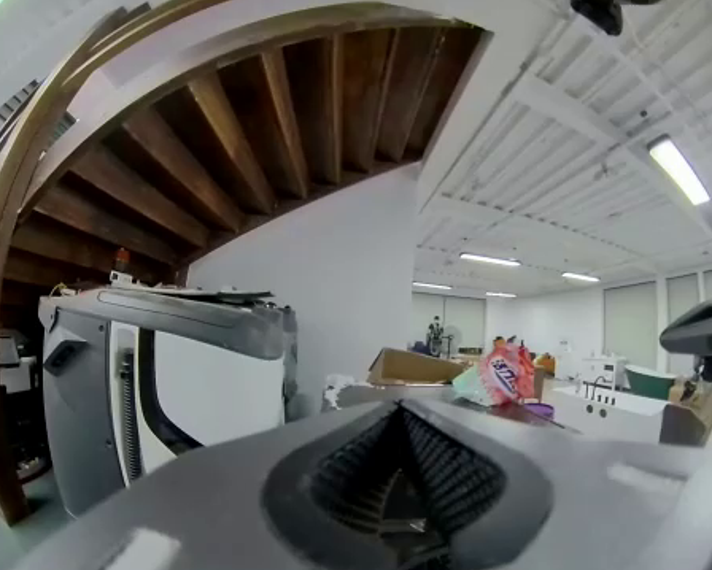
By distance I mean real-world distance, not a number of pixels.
Point 491,202 and point 490,188 are 0.32 m apart.
From the lens, point 488,315 is about 5.58 m away.
The estimated distance from point 236,304 to point 355,264 is 1.20 m.
Comparing point 469,123 and point 236,304, the more distant object is point 469,123.
The range from the camera to point 490,188 is 2.19 m.
Seen from the camera, of point 275,151 and point 355,264 the further one is point 355,264.
